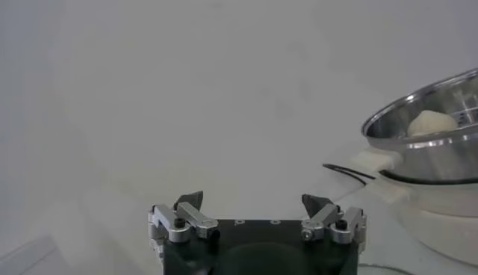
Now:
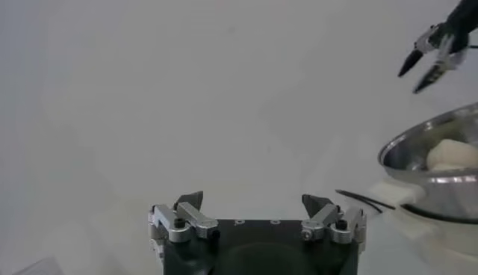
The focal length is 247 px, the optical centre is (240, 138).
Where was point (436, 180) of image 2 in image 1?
[413, 146]
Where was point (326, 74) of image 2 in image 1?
[313, 49]
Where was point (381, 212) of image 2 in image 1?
[365, 184]
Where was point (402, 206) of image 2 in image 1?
[380, 173]
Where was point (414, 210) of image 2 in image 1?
[391, 176]
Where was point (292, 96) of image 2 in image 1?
[280, 72]
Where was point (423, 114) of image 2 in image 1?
[408, 89]
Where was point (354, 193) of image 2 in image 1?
[340, 167]
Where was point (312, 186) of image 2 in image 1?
[300, 160]
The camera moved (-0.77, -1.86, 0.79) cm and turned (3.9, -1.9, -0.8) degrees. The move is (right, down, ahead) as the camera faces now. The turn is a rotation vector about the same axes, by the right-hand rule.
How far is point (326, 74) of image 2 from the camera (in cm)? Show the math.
Match in image 1: (313, 49)
Lens distortion: small
Corrected for the turn = (313, 49) rotated by (-3.9, 1.9, 0.8) degrees = (321, 68)
Shift in y = 68 - 74 = -6 px, too small to triangulate
Estimated depth ≈ 65.3 cm
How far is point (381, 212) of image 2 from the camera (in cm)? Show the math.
Match in image 1: (365, 184)
Lens distortion: small
Corrected for the turn = (365, 184) rotated by (-3.9, 1.9, 0.8) degrees = (377, 205)
Shift in y = 205 - 212 = -7 px, too small to triangulate
Estimated depth ≈ 67.8 cm
